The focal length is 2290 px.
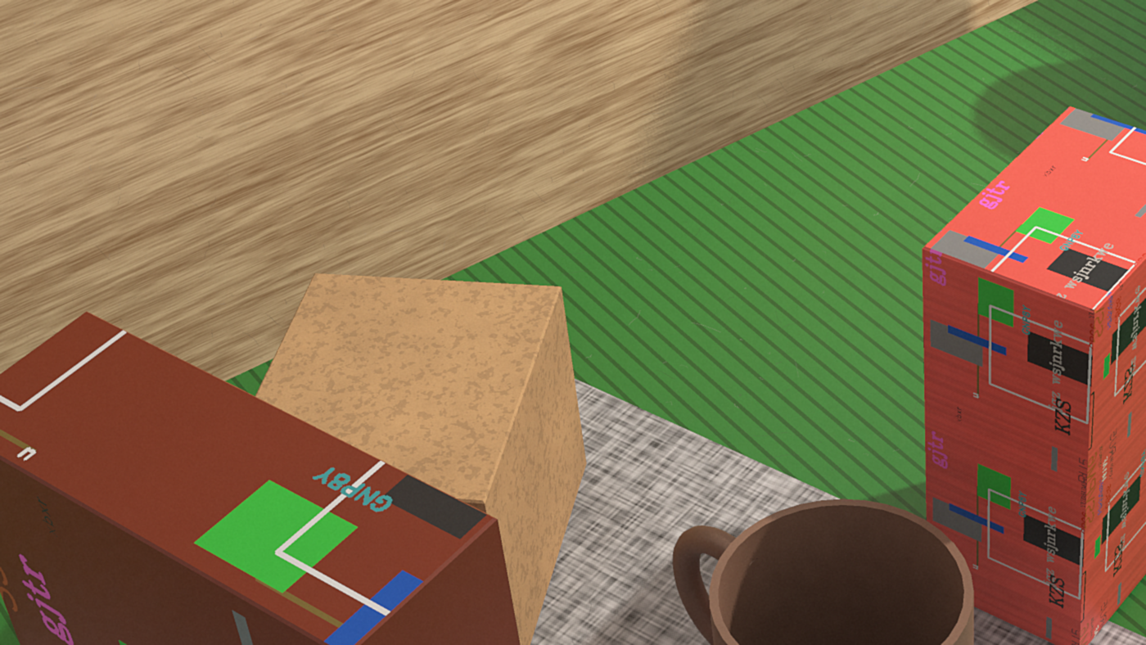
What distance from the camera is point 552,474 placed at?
35.05 inches

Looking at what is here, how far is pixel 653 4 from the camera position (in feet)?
4.426

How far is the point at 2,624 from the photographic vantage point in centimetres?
91.5

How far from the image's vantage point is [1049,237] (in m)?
0.767

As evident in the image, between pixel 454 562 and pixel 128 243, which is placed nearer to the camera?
pixel 454 562

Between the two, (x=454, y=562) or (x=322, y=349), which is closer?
(x=454, y=562)

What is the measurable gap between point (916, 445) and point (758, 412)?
6.9cm

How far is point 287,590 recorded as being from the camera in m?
0.600

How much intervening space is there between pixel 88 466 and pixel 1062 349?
1.044 ft

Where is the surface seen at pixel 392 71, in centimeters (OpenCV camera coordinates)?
(-10.0, -13.9, 127.0)

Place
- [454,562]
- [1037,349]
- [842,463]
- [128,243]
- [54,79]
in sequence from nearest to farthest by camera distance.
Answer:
1. [454,562]
2. [1037,349]
3. [842,463]
4. [54,79]
5. [128,243]

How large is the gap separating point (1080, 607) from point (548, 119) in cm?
60.5

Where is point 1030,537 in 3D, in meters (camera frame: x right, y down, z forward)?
(0.164, 0.077, 0.818)

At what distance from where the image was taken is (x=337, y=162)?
1.281m

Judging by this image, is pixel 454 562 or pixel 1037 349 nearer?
pixel 454 562

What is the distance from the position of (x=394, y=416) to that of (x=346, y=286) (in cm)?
8.3

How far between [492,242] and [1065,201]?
2.071 feet

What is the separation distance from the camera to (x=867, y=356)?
3.228 feet

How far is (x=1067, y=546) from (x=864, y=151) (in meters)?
0.334

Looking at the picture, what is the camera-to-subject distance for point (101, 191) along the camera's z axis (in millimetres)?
1206

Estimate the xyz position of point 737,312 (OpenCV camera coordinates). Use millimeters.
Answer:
(73, -5, 1016)

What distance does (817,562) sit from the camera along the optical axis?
0.806m

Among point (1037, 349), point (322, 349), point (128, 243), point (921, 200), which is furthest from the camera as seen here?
point (128, 243)
